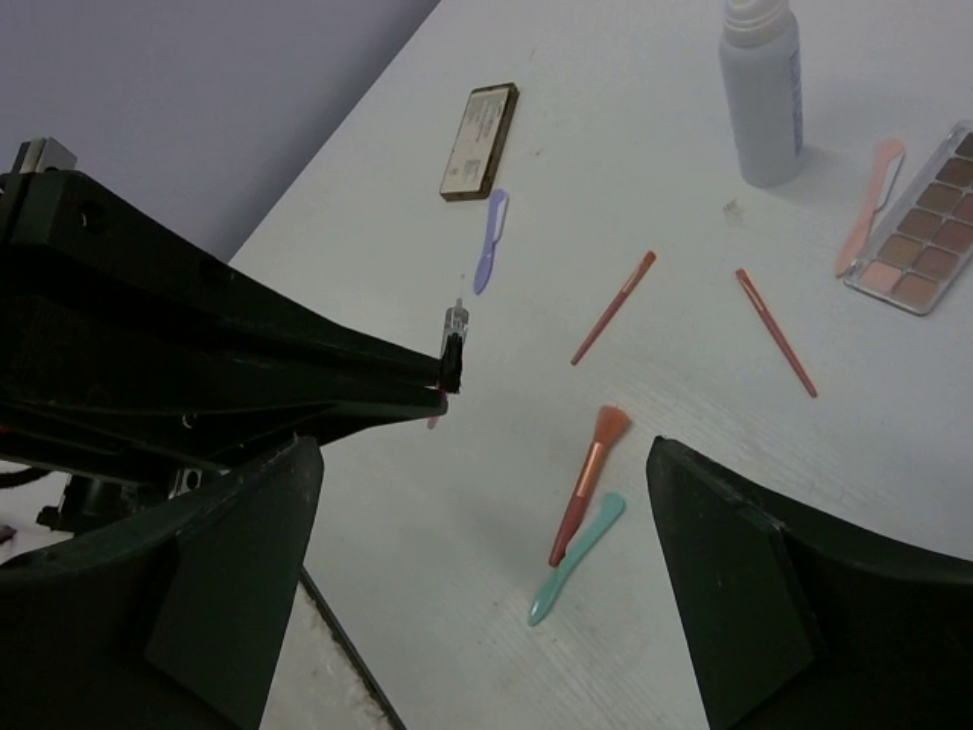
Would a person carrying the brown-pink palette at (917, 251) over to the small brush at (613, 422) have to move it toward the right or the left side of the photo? Left
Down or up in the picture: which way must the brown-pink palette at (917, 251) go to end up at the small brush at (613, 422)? Down
